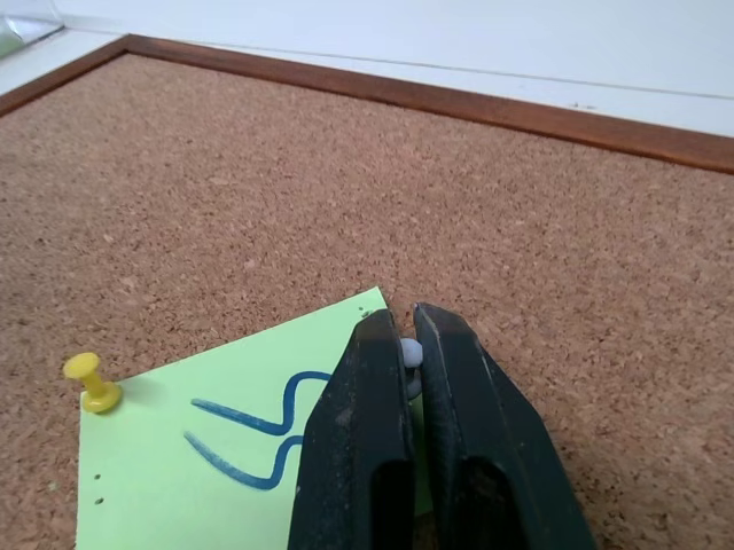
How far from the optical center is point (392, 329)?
0.291 ft

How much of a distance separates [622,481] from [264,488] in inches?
2.68

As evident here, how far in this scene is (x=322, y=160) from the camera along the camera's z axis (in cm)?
16.3

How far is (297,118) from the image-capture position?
185mm

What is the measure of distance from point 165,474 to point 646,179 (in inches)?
6.09

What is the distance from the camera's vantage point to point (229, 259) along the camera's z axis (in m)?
0.134

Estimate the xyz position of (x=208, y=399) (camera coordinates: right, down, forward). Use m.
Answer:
(-0.035, 0.028, 0.103)

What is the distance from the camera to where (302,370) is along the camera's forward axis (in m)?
0.106

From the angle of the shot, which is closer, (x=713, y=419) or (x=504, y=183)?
(x=713, y=419)

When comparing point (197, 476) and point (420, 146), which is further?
point (420, 146)

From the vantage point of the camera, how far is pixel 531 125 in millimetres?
163

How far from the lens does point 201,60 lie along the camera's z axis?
0.232 m

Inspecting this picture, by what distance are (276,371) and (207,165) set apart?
3.81 inches

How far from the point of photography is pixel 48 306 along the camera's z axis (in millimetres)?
128

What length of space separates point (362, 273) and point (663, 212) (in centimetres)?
8.8

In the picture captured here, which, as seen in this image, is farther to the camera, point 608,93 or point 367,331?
point 608,93

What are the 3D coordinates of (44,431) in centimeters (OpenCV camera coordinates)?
(-7.3, 3.5, 10.2)

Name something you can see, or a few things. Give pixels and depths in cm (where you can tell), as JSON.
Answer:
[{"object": "pale pushpin", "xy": [408, 352]}, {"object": "light green square sticky note", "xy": [231, 460], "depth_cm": 9.3}]
